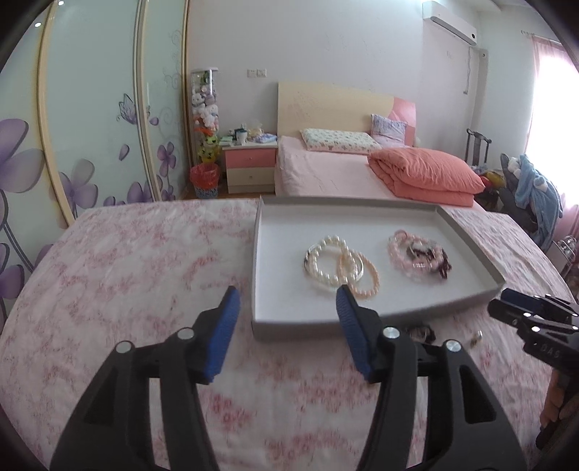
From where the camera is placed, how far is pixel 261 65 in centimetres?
158.7

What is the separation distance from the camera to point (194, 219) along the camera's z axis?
1.081ft

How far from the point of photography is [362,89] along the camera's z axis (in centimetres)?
176.7

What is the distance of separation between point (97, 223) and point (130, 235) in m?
0.12

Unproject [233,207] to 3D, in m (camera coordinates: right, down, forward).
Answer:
(-0.092, -0.048, 0.362)

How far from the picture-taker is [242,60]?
1535 mm

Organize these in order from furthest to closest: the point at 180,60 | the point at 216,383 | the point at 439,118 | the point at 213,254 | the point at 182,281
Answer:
the point at 439,118, the point at 180,60, the point at 213,254, the point at 182,281, the point at 216,383

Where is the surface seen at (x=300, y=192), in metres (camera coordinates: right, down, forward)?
(0.060, -0.216, 1.091)

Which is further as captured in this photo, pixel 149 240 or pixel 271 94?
pixel 271 94

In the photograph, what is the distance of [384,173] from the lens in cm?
129.7

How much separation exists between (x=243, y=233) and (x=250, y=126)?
195.6cm

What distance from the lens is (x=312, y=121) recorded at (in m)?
1.89

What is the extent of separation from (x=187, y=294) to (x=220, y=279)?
0.04 metres

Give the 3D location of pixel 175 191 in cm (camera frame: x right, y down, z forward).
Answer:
(-96.4, -38.7, 170.3)

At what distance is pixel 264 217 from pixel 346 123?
200.5 centimetres

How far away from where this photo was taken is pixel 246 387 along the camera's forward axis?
0.472ft

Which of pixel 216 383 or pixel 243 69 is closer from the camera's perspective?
pixel 216 383

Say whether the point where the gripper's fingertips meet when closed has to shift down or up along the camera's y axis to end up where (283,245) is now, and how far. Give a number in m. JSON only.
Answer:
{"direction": "up", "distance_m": 0.024}

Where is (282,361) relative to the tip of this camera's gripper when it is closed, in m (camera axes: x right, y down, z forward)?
(-0.005, 0.069, 0.035)

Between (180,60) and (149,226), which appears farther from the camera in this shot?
(180,60)

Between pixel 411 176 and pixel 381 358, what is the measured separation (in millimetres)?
1184

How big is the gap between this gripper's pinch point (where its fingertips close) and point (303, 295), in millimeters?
97

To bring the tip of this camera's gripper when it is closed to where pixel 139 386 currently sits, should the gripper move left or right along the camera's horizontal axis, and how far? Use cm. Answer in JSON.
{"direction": "left", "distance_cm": 4.9}

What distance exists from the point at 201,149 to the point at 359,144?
4.567ft

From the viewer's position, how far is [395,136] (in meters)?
1.87

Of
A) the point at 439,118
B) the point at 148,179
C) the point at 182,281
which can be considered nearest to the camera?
the point at 182,281

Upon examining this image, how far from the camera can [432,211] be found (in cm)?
35.0
